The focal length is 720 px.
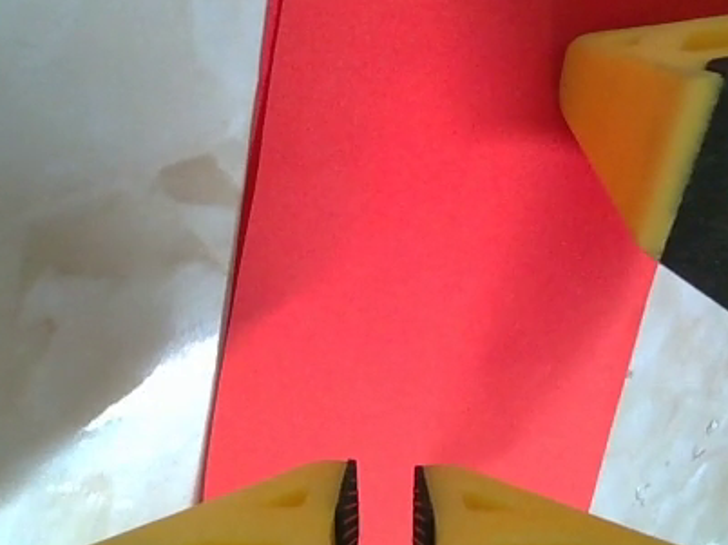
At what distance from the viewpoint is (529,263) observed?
14.9 centimetres

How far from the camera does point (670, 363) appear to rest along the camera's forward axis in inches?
8.67

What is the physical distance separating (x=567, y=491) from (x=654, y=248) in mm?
89

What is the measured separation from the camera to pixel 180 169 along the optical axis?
101 mm

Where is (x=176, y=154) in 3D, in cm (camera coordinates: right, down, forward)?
(-2.6, -1.7, 10.0)

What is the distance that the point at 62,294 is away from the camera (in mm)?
95

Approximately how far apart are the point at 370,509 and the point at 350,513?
0.201ft

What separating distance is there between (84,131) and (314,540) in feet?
0.19

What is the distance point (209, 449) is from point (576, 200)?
0.289 ft

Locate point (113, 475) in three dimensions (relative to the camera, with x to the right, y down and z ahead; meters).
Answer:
(-0.037, 0.030, 0.107)

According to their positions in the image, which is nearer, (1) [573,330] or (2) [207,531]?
(2) [207,531]

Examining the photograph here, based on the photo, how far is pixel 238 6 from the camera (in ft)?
0.33

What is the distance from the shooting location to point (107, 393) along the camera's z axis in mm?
103

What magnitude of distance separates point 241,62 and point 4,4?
3.2 cm

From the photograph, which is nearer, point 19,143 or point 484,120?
point 19,143

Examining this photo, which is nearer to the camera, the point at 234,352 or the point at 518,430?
the point at 234,352

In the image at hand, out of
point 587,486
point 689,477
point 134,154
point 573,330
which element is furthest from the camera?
point 689,477

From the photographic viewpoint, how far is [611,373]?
175mm

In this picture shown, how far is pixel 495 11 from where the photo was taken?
124 millimetres

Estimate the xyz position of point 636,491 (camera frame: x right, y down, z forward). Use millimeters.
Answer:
(87, 70, 228)

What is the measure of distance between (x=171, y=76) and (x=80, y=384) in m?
0.04

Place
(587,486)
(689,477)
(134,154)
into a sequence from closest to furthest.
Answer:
(134,154) → (587,486) → (689,477)

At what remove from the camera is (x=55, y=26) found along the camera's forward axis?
0.09 m
